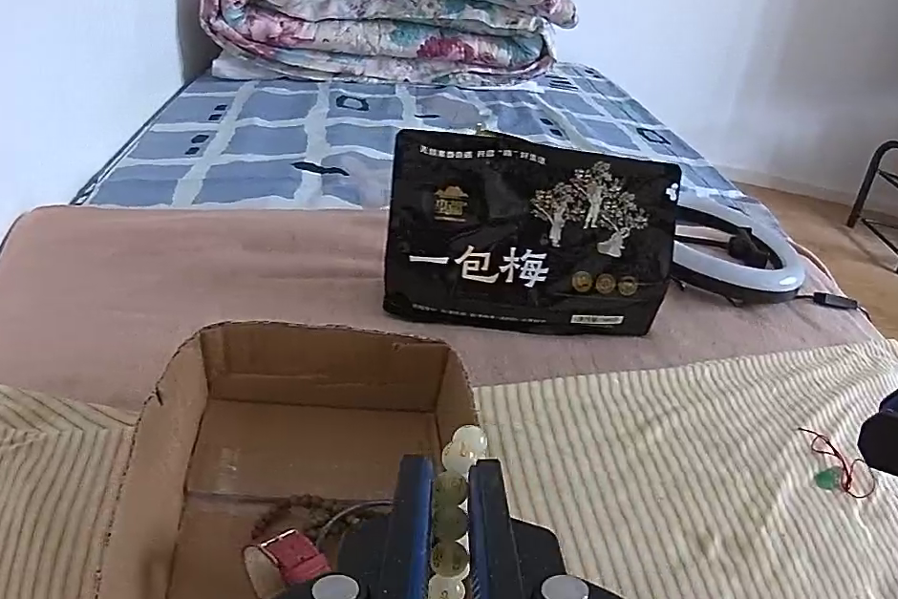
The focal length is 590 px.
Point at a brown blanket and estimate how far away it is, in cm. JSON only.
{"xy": [85, 303], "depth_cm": 43.2}
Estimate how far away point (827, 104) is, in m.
1.706
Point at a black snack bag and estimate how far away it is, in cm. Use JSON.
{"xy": [515, 233], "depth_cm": 45.8}
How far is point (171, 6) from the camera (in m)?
0.875
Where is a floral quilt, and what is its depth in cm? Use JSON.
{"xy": [414, 5], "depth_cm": 102.0}
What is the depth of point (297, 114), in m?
0.892
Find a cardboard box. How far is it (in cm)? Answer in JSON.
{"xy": [260, 415], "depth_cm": 36.3}
